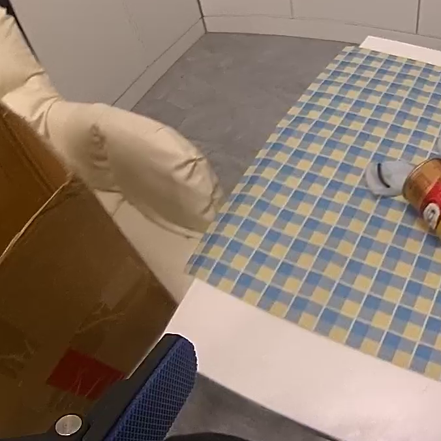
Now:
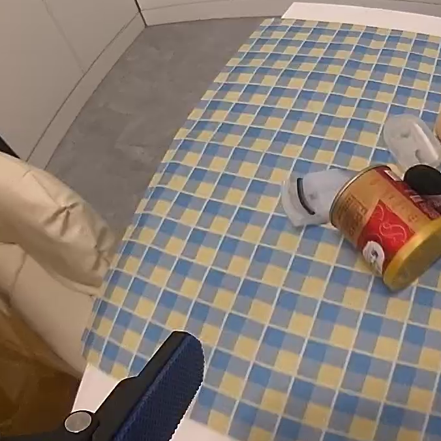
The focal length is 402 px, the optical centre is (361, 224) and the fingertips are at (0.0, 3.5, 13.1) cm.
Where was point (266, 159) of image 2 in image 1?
[351, 149]
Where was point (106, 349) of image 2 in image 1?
[215, 268]
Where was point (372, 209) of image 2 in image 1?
[434, 182]
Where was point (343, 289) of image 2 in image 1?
[405, 239]
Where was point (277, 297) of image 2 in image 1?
[358, 240]
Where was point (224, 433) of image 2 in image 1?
[310, 330]
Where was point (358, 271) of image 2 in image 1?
[416, 229]
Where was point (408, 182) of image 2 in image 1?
out of view
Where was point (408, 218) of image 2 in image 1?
out of view
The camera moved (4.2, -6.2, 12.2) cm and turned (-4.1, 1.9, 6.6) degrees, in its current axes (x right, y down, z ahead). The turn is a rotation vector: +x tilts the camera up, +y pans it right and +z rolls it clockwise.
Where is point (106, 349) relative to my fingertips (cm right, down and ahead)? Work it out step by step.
In image 1: (215, 268)
Lens distortion: too large to triangulate
Depth by eye ≈ 24.6 cm
Right of the camera ≈ -19.2 cm
Down from the camera ≈ 9.4 cm
From the fingertips = (right, down, depth) - fingertips = (-19.2, 9.4, 24.6) - (0.0, 3.5, 13.1) = (-19.2, 5.9, 11.5) cm
Between the fingers? no
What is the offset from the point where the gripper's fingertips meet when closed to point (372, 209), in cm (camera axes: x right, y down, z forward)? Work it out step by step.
In image 1: (434, 182)
Lens distortion: small
Without the rotation = (434, 182) rotated by (4.1, -1.9, -6.6) degrees = (414, 146)
Disparity in y = 146 - 209 = -63 px
Pixels from centre = 146 - 224 = -78 px
Depth = (focal length * move down - pixels from centre * move ahead) / disparity = (402 * (-6.2) - (-78) * 12.2) / (-63) = (-2492.4 - (-951.6)) / (-63) = -1540.8 / (-63) = 24.5 cm
Right of the camera = (x - centre x) * depth / focal length = (372 - 361) * 24.5 / 402 = 0.7 cm
Down from the camera = (y - centre y) * depth / focal length = (209 - 224) * 24.5 / 402 = -0.9 cm
From the fingertips = (right, down, depth) - fingertips = (0.7, -0.9, 24.5) - (0.0, 3.5, 13.1) = (0.7, -4.4, 11.4) cm
Between the fingers? no
